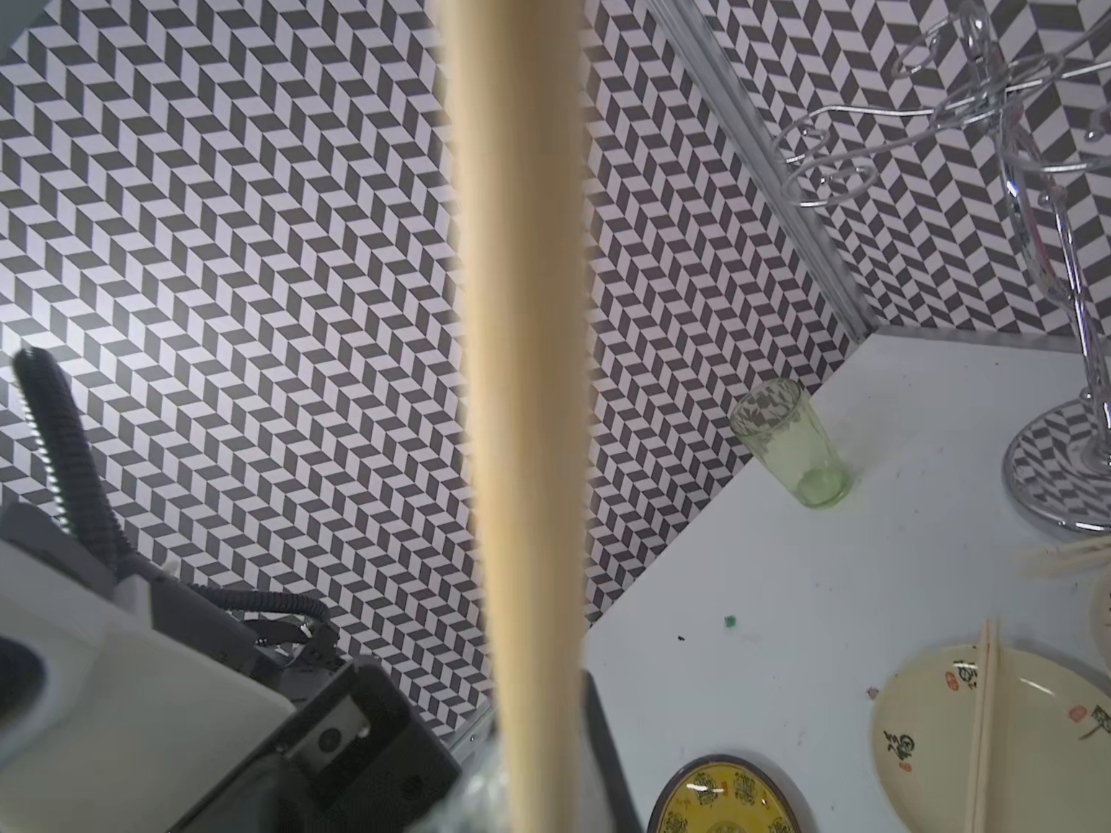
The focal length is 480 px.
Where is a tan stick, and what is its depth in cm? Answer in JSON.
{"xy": [512, 12], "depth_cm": 4.5}
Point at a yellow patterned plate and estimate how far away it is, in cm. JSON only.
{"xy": [719, 795], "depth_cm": 43.3}
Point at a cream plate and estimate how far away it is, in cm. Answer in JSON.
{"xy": [1074, 762], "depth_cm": 30.5}
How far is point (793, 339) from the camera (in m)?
0.72
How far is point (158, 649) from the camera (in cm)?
11.2
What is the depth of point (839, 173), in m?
0.58
